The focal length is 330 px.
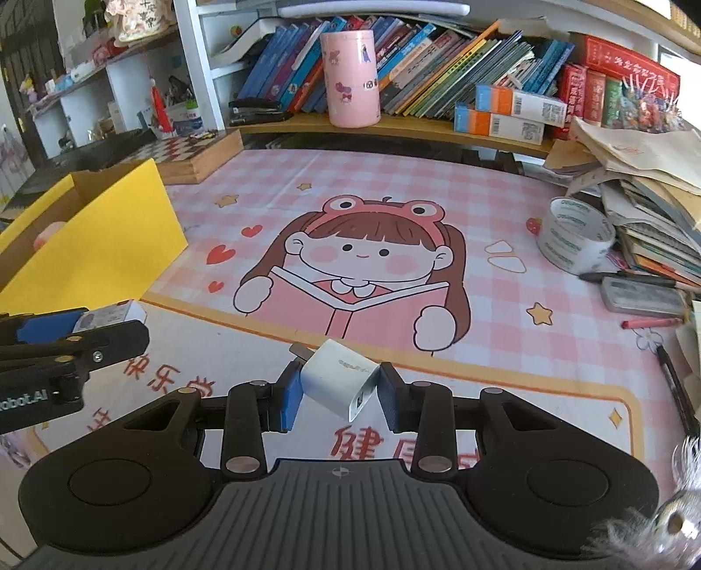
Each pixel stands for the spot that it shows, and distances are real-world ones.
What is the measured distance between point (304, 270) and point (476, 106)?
1.175ft

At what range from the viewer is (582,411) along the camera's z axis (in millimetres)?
170

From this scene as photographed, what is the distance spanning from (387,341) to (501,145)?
374 millimetres

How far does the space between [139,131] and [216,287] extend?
2.162ft

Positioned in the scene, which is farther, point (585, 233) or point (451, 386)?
point (585, 233)

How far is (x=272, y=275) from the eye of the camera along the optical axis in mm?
299

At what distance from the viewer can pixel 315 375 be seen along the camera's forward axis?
120 millimetres

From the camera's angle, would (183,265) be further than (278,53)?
No

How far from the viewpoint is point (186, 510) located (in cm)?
4.1

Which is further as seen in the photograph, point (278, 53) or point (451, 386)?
point (278, 53)

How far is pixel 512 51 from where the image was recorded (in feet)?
1.134

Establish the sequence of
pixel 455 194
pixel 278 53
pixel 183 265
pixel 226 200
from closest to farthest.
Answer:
pixel 183 265 → pixel 455 194 → pixel 226 200 → pixel 278 53

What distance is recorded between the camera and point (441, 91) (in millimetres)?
441

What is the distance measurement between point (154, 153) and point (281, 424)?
2.058 feet

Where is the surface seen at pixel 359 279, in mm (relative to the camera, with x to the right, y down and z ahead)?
(17, -10, 284)

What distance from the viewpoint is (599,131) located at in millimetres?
280

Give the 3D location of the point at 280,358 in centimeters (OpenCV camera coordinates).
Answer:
(-4.3, 4.9, 23.4)

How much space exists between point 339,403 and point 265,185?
1.255 feet

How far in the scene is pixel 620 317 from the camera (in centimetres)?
21.6

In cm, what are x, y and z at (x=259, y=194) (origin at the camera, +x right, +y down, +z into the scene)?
(-10.7, -12.9, 41.6)

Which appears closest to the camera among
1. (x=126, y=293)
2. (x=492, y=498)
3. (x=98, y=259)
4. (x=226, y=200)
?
(x=492, y=498)

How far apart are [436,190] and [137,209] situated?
34.1 centimetres

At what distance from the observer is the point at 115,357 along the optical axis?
0.123m
